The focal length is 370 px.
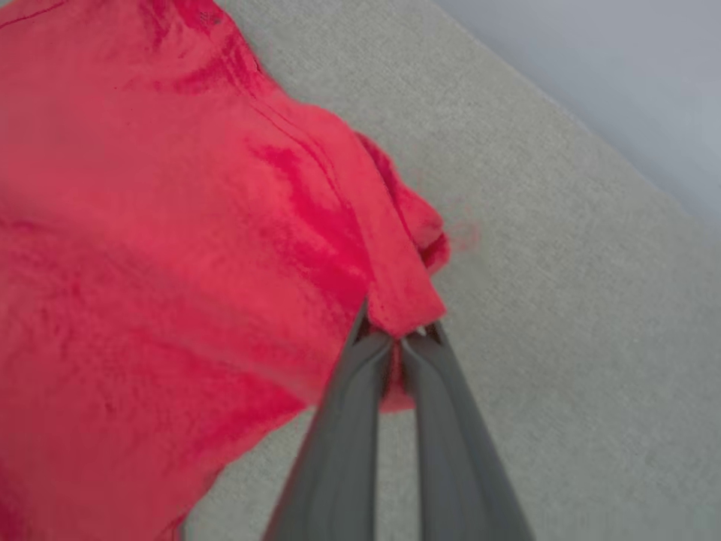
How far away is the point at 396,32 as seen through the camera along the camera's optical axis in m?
0.250

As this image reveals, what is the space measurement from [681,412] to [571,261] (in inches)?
5.06

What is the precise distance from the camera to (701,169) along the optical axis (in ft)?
1.175

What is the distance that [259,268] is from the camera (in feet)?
0.686

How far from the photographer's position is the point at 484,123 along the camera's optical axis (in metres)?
0.243

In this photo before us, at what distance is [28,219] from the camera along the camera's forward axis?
214mm

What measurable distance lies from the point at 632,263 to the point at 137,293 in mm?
311

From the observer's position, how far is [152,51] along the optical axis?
9.03 inches

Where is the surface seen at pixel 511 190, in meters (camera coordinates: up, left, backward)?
(0.053, -0.099, -0.235)

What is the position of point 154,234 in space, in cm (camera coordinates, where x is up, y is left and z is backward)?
(2.0, 11.3, -21.1)

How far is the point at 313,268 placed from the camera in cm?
20.6

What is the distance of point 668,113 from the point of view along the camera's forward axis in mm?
339

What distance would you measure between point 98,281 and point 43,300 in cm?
3.3

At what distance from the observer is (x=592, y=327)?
0.227 m

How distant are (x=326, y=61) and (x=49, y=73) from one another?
0.545ft

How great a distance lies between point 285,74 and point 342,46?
0.142ft

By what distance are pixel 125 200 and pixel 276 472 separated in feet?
0.575

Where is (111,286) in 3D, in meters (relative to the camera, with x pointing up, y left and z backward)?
(-0.009, 0.139, -0.215)
